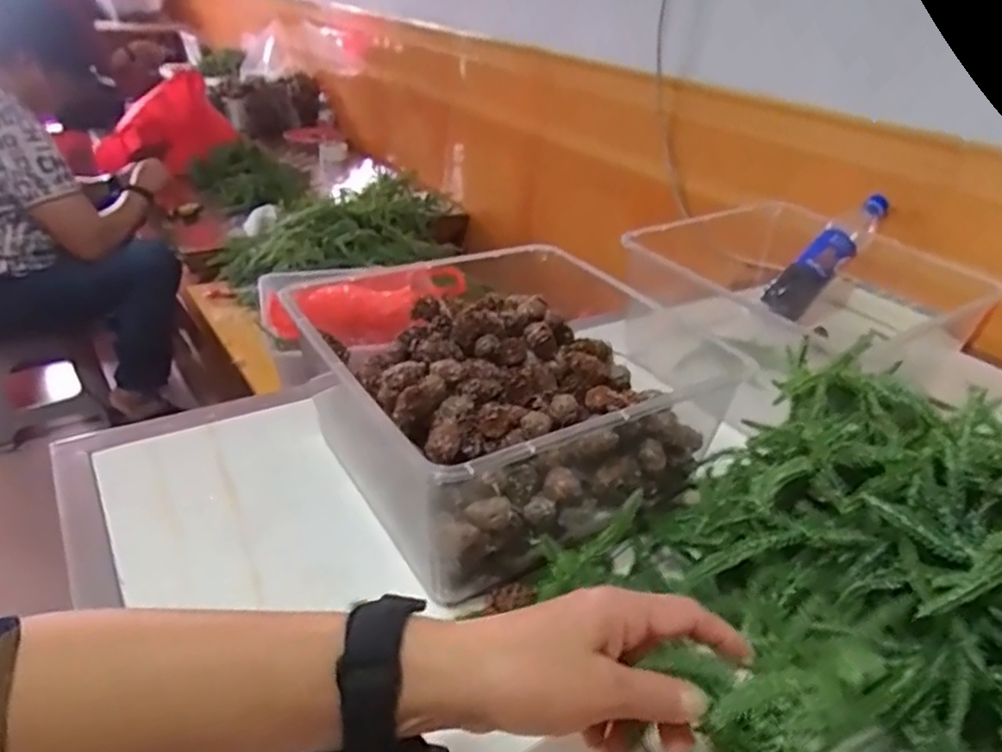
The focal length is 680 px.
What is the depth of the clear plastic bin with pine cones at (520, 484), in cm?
57.7
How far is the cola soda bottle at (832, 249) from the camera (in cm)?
96.4
